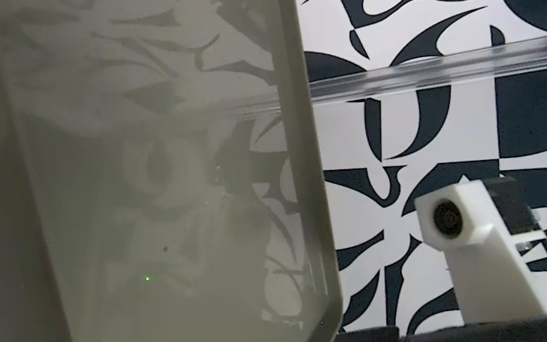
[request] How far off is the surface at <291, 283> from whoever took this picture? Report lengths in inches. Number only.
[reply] 9.8
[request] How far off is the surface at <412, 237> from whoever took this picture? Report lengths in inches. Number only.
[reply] 35.1
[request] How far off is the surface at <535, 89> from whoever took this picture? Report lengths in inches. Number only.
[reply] 34.8
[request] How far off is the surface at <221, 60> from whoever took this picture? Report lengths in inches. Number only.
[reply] 7.6
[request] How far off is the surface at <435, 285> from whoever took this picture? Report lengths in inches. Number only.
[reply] 33.9
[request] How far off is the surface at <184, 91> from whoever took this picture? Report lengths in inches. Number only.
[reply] 6.5
